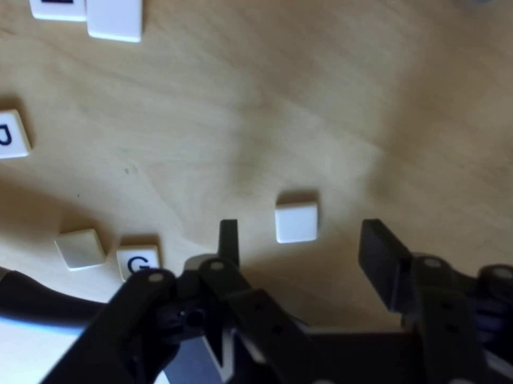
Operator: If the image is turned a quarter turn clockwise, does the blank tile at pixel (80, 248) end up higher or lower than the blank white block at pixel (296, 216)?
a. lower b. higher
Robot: b
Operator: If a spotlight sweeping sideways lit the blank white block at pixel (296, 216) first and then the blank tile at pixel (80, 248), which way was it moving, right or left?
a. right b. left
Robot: b
